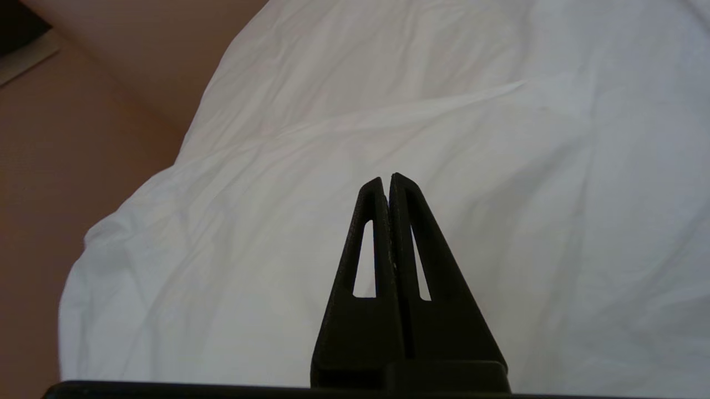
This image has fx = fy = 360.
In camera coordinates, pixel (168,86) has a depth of 225.4 centimetres.
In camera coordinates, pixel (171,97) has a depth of 229.8 centimetres.
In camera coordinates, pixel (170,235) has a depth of 33.5 centimetres.
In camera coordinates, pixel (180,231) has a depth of 32.8 centimetres.
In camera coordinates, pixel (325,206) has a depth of 25.2 centimetres.
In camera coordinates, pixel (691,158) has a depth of 19.7 centimetres.
